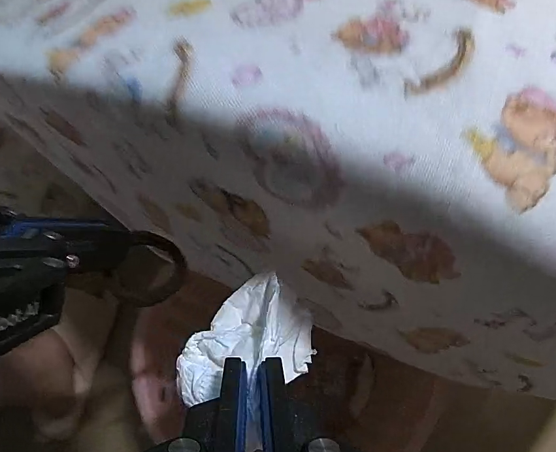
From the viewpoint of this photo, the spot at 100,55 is 13.9 centimetres away.
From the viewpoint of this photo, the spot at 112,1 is 16.1 centimetres away.
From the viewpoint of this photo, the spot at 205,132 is 11.9 centimetres away.
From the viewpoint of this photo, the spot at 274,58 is 12.0 centimetres away.
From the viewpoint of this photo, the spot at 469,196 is 9.1 centimetres away.
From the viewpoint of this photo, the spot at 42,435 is 48.4 centimetres away.
